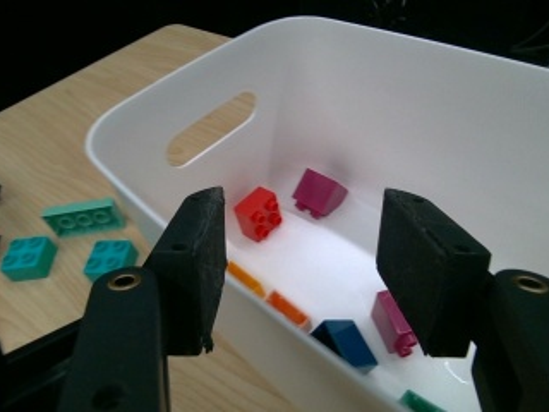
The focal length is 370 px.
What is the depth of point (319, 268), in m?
0.288
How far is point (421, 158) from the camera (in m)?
0.264
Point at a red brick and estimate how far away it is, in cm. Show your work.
Position in the image: (258, 212)
Opposite edges: (241, 228), (277, 199)
Size in the image = sqrt((277 - 241)^2 + (228 - 199)^2) = 46 px
True size ≈ 3.8 cm
Distance from the camera = focal length * true size / size in the image = 370 * 3.8 / 46 = 30.6 cm
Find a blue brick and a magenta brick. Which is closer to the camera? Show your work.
Blue brick: at (345, 340), depth ≈ 22.9 cm
Magenta brick: at (319, 191), depth ≈ 30.9 cm
Comparison: 22.9 < 30.9
Closer: blue brick
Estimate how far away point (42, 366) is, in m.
0.064
